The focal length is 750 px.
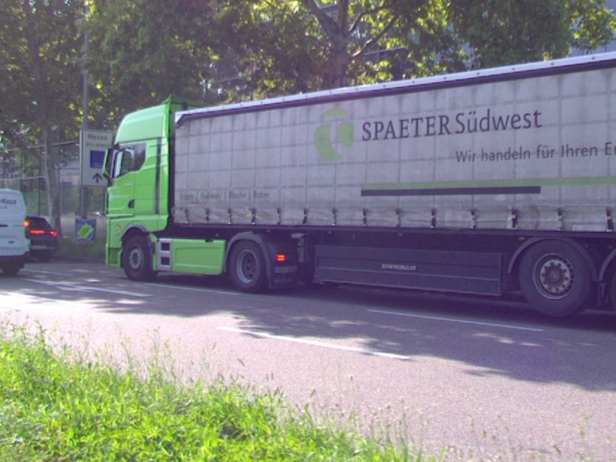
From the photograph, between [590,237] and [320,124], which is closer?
[590,237]

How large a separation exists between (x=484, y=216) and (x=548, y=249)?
1.03 m

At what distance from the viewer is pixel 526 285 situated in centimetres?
1068

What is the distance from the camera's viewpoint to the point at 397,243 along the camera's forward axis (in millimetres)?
11989

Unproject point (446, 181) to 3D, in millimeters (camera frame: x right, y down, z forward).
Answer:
(2031, -707, 10838)

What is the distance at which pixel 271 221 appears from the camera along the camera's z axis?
43.8 ft

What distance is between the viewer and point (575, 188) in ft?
31.2

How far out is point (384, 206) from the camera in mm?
11540

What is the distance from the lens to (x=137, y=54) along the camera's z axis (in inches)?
723

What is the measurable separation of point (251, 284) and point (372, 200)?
3.13m

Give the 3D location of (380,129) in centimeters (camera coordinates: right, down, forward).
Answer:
(116, -156, 1172)

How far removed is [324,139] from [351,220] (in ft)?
4.82

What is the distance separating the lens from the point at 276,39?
1947 centimetres

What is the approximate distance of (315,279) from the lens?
1311 cm

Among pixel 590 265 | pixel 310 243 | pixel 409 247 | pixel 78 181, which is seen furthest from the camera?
pixel 78 181

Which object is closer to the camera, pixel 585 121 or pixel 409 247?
pixel 585 121

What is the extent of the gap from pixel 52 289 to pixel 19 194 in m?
3.21

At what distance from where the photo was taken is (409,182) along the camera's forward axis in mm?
11321

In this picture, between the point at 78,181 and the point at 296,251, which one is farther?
the point at 78,181

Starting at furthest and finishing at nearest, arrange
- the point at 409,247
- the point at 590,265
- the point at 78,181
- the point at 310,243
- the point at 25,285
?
the point at 78,181 → the point at 25,285 → the point at 310,243 → the point at 409,247 → the point at 590,265

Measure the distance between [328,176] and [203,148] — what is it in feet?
10.9

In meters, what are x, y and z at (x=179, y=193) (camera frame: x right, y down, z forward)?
(-2.57, -0.74, 15.16)

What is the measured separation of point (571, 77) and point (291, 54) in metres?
10.2
